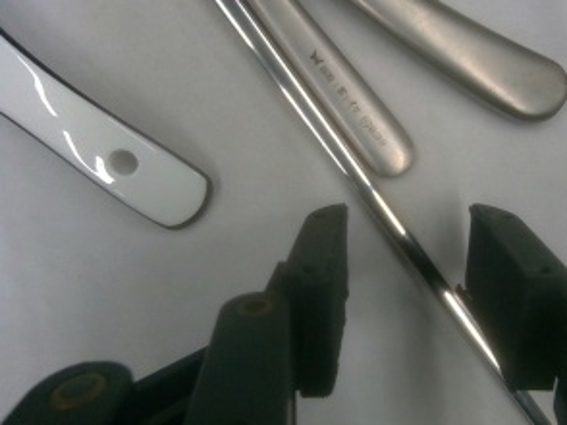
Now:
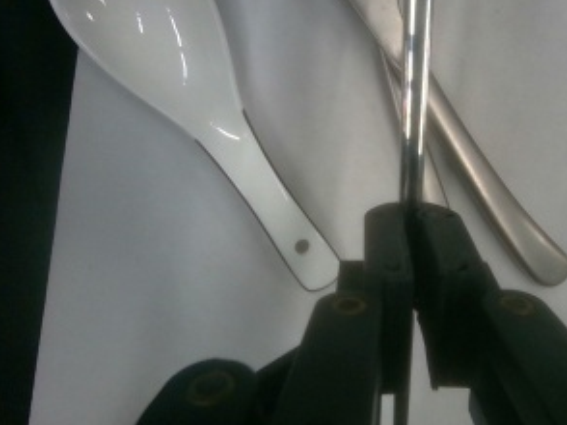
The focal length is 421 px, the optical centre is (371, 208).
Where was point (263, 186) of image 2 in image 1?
[26, 87]
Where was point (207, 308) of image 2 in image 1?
[48, 293]
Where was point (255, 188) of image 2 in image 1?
[15, 94]
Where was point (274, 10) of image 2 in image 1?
out of view
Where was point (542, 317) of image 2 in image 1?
on the gripper
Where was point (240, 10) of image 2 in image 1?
out of view
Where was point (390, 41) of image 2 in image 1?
out of view
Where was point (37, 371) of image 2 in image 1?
out of view
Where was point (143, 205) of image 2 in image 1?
out of view
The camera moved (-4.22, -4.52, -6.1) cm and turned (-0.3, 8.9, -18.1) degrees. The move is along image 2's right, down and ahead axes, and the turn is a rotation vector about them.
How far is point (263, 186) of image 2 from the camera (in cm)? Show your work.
In image 1: (26, 87)
Lens distortion: small
Without the rotation = (26, 87) rotated by (0.3, -8.9, 18.1) degrees = (-32, -62)
Disparity in x = -32 - 263 = -295 px
Pixels from centre = -32 - 371 = -403 px
Depth = (focal length · move right - pixels from centre · move ahead) / disparity = (421 · (-4.22) - (-403) · (-6.1)) / (-295) = (-1776.62 - 2458.3) / (-295) = -4234.92 / (-295) = 14.4 cm
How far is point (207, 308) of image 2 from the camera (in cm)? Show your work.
In image 1: (48, 293)
Lens distortion: small
Without the rotation = (48, 293) rotated by (0.3, -8.9, 18.1) degrees = (-83, 172)
Disparity in x = -83 - 207 = -290 px
Pixels from centre = -83 - 371 = -454 px
Depth = (focal length · move right - pixels from centre · move ahead) / disparity = (421 · (-4.22) - (-454) · (-6.1)) / (-290) = (-1776.62 - 2769.4) / (-290) = -4546.02 / (-290) = 15.7 cm
